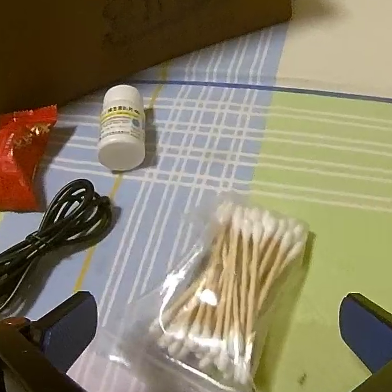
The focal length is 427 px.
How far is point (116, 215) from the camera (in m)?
0.230
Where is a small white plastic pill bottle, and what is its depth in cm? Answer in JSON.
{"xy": [123, 132], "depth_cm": 22.6}
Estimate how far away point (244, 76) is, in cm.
26.5
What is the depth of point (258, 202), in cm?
21.9
